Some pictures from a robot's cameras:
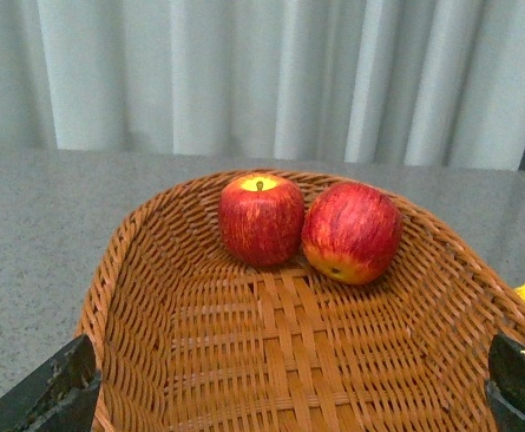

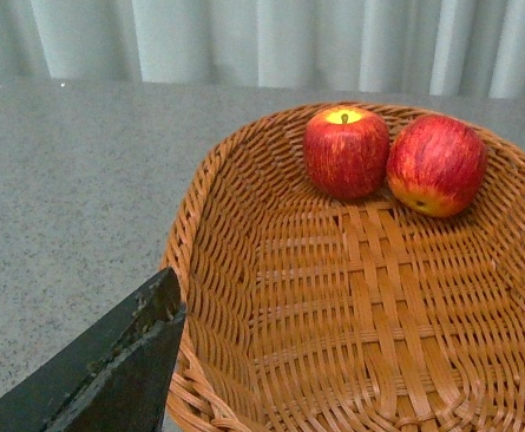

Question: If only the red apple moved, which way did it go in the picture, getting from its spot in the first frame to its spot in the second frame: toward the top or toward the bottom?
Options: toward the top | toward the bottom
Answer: toward the top

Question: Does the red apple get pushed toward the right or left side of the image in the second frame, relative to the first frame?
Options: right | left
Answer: right

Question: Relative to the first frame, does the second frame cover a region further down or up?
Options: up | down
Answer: down

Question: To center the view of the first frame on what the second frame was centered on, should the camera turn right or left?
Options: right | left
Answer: left

